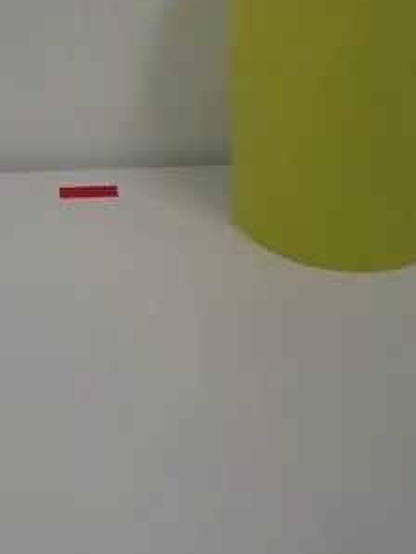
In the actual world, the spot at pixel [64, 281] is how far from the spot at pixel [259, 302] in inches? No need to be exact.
5 inches
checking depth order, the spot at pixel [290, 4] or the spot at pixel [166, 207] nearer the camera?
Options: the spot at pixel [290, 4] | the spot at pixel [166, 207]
the spot at pixel [290, 4]
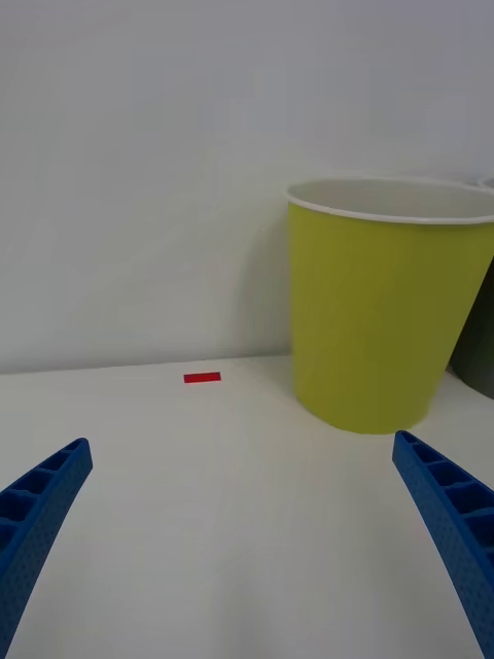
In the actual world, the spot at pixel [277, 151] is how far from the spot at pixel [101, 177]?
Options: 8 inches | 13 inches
8 inches
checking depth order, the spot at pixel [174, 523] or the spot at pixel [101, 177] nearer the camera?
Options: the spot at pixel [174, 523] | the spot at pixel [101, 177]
the spot at pixel [174, 523]
